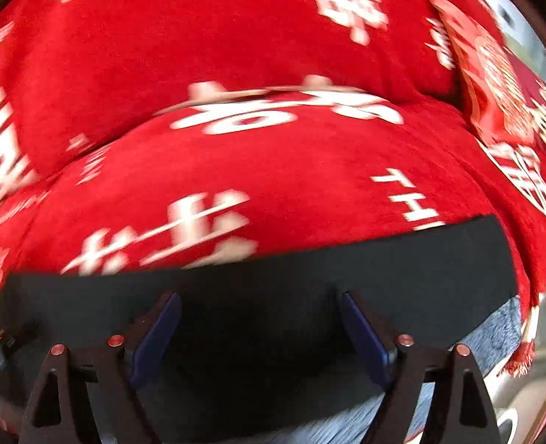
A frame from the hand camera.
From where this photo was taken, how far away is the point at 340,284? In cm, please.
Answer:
Around 13.5 cm.
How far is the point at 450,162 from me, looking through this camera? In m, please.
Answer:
Around 0.249 m.
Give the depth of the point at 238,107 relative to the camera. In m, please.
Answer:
Around 0.331 m.
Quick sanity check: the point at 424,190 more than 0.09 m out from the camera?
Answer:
Yes.
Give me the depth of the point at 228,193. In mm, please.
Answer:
Around 218 mm.
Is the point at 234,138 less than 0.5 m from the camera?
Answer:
Yes.
